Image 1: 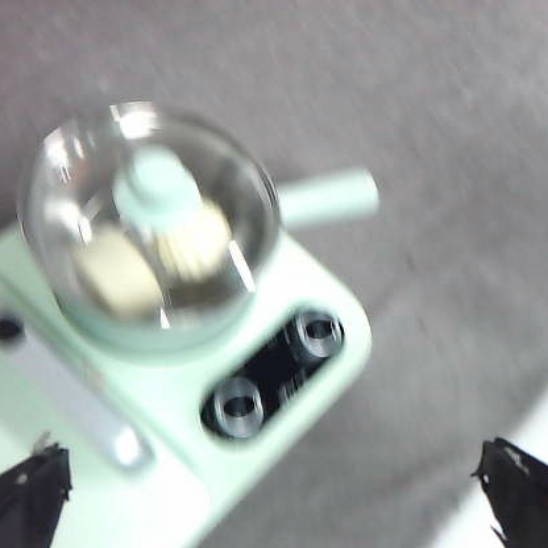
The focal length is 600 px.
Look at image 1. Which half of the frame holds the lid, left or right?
left
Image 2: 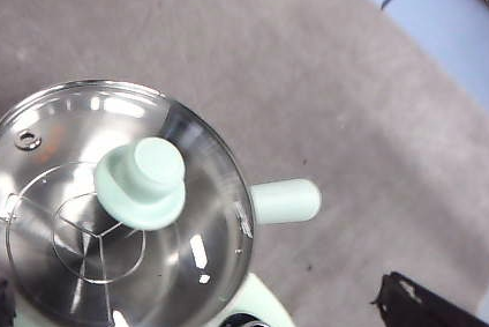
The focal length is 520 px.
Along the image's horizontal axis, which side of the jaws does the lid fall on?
left
